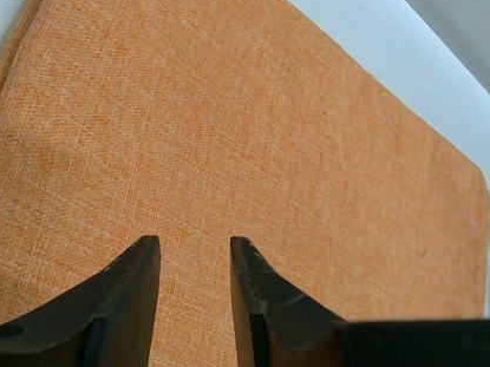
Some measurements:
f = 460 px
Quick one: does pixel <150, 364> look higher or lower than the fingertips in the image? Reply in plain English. Pixel <150, 364> is lower in the image.
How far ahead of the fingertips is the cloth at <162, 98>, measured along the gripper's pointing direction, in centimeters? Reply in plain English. In the pointing direction, the distance still to close between the jaws and the cloth at <162, 98> is 12.3cm.
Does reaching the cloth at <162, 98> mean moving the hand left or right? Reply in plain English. Compared with the jaws, the cloth at <162, 98> is off to the left.
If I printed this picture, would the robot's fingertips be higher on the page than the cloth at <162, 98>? No.
